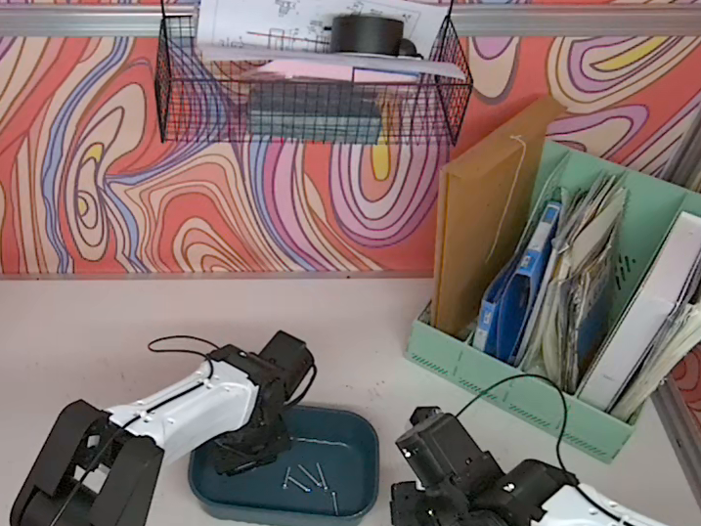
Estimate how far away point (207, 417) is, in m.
0.658
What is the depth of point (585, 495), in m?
0.581
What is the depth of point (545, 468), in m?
0.630
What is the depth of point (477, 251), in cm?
104.4
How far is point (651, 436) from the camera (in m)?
1.042
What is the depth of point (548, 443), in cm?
102.9
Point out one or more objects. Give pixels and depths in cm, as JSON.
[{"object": "stack of papers in organizer", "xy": [589, 210], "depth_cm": 94.8}, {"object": "blue folder", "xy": [505, 312], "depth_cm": 100.2}, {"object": "brown cardboard folder", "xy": [486, 189], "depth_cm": 88.9}, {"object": "green file organizer box", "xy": [579, 293], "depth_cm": 91.1}, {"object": "white binder", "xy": [679, 265], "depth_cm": 87.3}]
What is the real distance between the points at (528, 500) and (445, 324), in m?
0.478
